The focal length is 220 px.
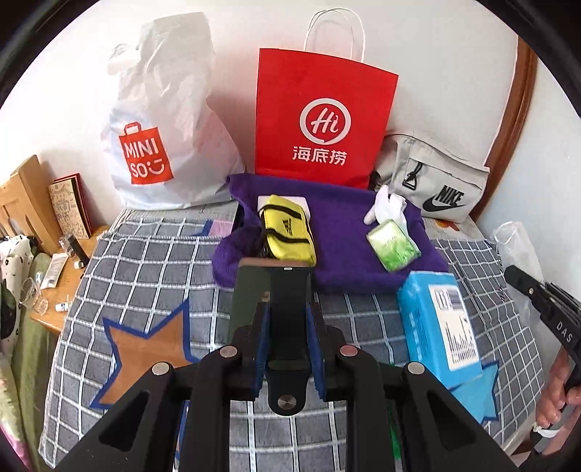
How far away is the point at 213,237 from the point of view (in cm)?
33.3

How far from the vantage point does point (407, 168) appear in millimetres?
394

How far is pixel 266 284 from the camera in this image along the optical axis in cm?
21.9

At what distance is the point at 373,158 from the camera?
37.1 centimetres

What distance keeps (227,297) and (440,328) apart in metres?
0.262

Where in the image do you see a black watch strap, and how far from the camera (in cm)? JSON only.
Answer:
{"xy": [289, 309], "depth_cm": 11.8}

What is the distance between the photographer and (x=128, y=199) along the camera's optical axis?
1.112 feet

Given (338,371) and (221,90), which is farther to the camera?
(221,90)

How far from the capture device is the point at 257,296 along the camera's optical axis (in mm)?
209

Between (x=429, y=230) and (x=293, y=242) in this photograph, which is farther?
(x=429, y=230)

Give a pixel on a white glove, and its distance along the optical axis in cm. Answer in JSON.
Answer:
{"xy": [387, 204], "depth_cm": 35.7}

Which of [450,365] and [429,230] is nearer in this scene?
[450,365]

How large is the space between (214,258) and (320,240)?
16.8 cm

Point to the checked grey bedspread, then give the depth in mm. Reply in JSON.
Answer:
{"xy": [145, 261], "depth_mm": 287}

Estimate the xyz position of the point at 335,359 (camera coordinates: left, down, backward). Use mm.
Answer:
(-17, 37, -70)

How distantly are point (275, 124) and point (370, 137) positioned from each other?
0.550ft

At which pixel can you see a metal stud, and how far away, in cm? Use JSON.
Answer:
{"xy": [288, 401], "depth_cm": 9.9}

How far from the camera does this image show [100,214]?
53.7 cm

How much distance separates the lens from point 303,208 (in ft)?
1.097

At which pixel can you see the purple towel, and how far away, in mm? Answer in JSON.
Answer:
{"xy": [341, 232], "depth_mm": 367}

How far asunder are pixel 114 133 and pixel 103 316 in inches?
10.42

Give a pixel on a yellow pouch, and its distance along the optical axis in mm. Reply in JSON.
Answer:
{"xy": [287, 226], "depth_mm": 289}

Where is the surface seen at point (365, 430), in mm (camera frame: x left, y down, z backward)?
(-19, 44, -40)
